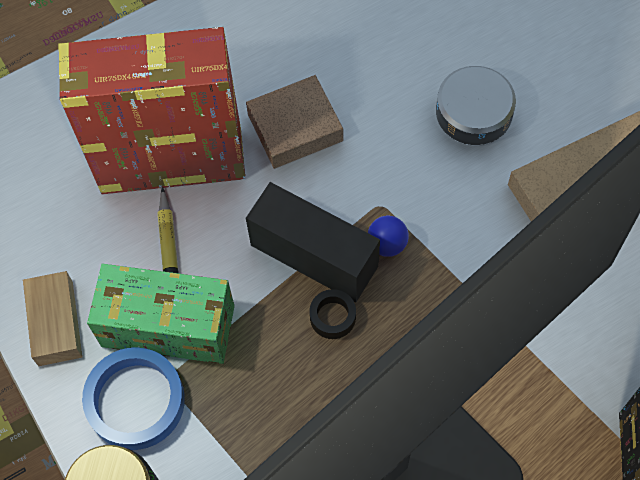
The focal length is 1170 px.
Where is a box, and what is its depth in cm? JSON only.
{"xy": [153, 109], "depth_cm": 112.0}
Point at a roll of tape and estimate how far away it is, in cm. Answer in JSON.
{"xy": [113, 367], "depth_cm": 117.4}
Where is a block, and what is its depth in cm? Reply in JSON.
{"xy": [52, 318], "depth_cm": 118.4}
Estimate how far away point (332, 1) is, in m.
1.366
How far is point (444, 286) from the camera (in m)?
1.219
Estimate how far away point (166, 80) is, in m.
1.092
